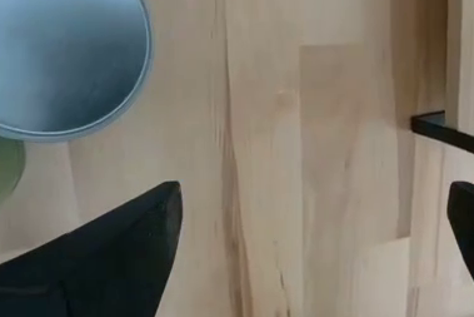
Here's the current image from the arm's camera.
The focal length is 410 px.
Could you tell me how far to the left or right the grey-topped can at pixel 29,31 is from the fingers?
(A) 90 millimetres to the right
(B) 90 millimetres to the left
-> (B) 90 millimetres to the left
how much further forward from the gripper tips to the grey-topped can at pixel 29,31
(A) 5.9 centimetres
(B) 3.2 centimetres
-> (B) 3.2 centimetres
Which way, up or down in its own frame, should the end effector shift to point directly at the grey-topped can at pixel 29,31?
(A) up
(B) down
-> (A) up
